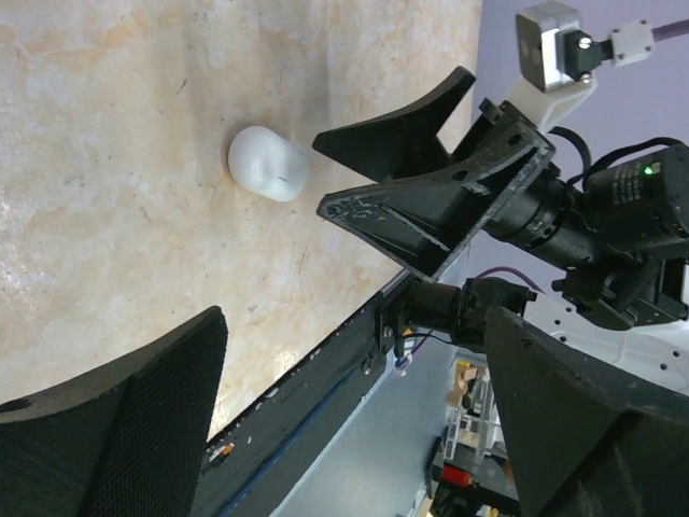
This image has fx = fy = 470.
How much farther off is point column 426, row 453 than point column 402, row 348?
27.9 centimetres
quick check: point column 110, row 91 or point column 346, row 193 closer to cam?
point column 110, row 91
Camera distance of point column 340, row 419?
49.8 centimetres
